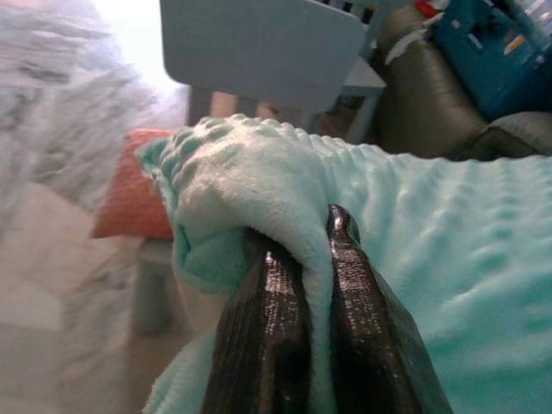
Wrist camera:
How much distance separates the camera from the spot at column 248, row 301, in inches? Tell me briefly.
I'd say 2.5 inches.
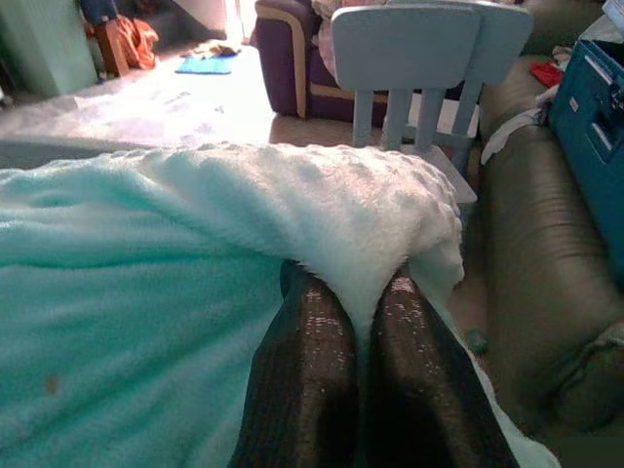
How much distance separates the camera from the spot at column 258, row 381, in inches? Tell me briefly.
I'd say 2.4 inches.
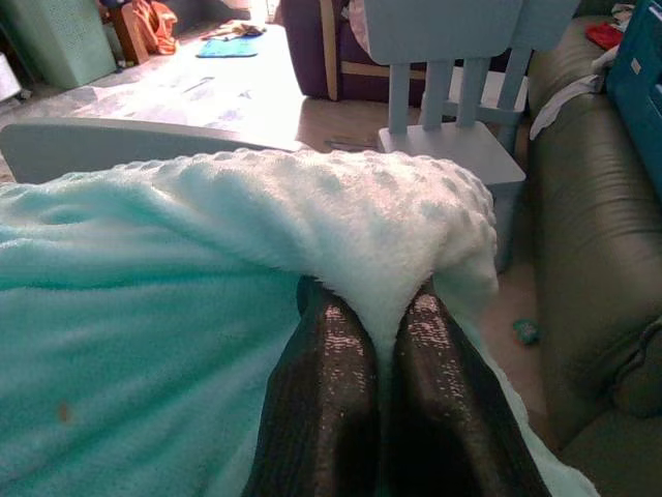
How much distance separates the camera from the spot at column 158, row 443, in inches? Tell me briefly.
I'd say 3.5 inches.
